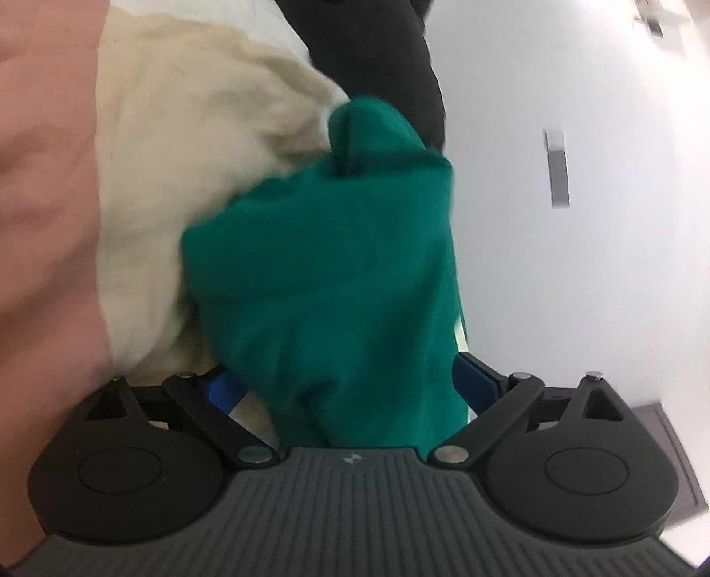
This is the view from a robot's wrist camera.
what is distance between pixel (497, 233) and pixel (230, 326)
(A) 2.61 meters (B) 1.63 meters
B
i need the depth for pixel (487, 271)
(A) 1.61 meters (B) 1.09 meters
A
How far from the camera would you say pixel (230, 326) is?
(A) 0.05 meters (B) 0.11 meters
B
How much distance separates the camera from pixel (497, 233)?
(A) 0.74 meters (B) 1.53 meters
B
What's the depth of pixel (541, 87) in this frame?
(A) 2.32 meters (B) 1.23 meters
B
